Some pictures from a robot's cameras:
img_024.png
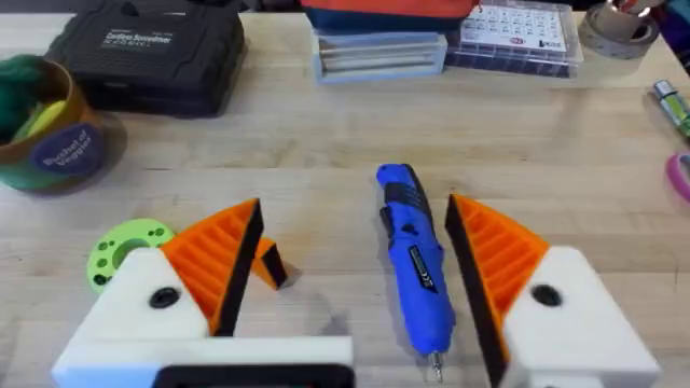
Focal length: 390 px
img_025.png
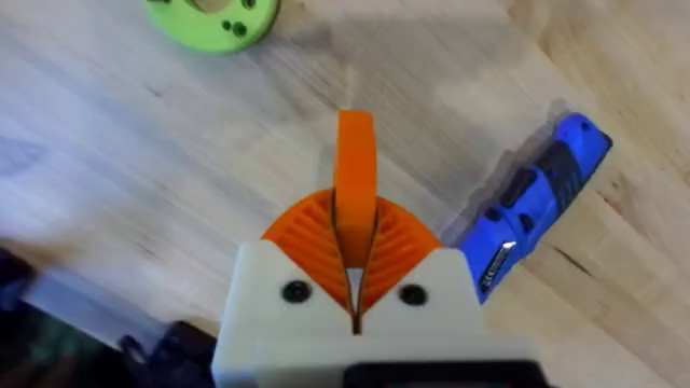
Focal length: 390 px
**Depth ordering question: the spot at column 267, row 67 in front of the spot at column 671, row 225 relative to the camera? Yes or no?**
yes

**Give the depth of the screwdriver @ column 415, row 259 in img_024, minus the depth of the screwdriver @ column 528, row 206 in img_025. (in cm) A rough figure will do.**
7 cm

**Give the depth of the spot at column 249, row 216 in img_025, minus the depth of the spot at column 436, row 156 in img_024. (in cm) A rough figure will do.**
-16 cm

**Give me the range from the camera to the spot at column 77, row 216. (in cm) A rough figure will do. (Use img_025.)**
33 cm

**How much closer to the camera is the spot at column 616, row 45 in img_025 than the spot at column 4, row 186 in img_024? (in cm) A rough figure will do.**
17 cm

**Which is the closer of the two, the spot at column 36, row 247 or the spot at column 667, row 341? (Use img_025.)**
the spot at column 36, row 247

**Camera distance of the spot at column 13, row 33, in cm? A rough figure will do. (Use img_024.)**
62 cm

